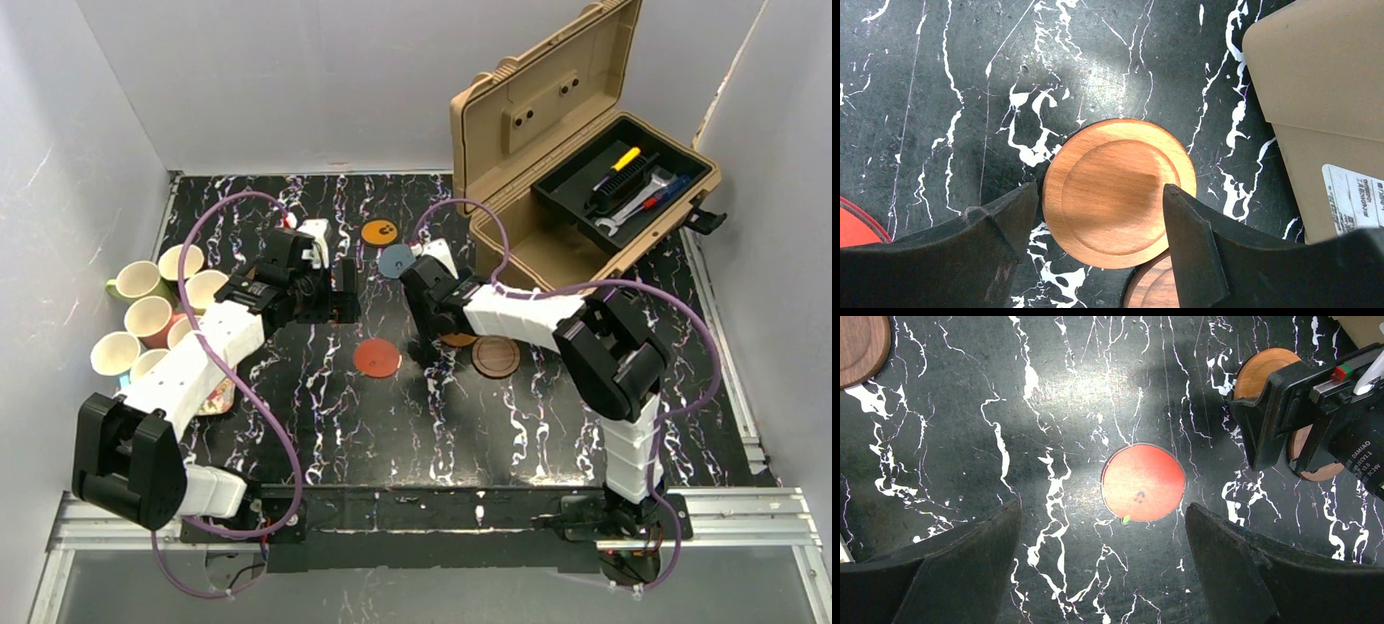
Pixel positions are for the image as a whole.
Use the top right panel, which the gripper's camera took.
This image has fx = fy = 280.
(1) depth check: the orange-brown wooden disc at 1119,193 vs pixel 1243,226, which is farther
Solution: orange-brown wooden disc at 1119,193
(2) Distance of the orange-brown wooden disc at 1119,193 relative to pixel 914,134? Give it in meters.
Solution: 0.109
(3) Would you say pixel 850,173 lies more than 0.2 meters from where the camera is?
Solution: no
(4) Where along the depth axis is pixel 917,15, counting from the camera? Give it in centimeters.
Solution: 12.6
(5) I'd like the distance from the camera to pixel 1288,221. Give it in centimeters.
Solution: 19.5
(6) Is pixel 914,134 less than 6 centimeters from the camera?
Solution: no
